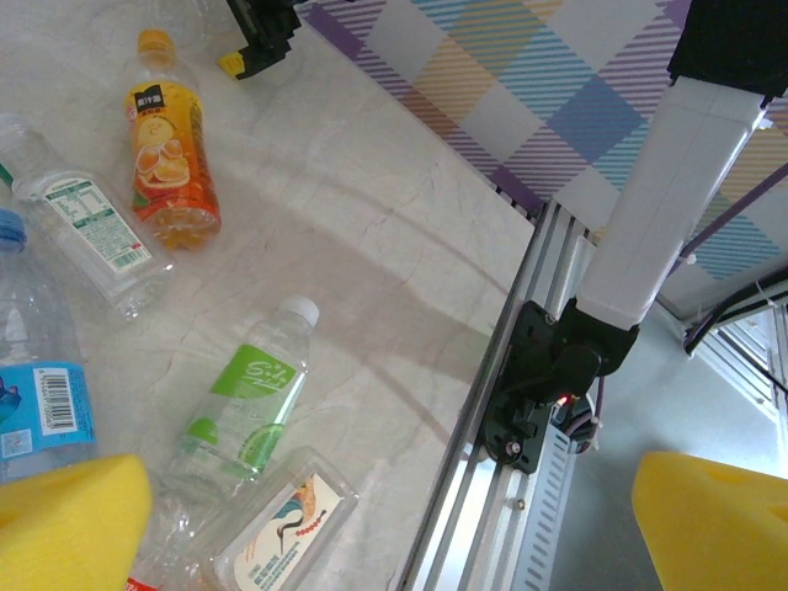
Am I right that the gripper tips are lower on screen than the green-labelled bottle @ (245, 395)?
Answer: Yes.
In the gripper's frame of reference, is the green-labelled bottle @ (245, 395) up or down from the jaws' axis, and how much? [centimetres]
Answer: 12.6cm down.
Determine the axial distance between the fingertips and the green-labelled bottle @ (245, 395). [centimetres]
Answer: 19.0cm.
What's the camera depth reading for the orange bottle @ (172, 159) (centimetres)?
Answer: 36.3cm.
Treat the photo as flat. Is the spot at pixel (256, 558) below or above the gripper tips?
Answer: Below.
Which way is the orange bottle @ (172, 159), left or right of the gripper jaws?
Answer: Left.
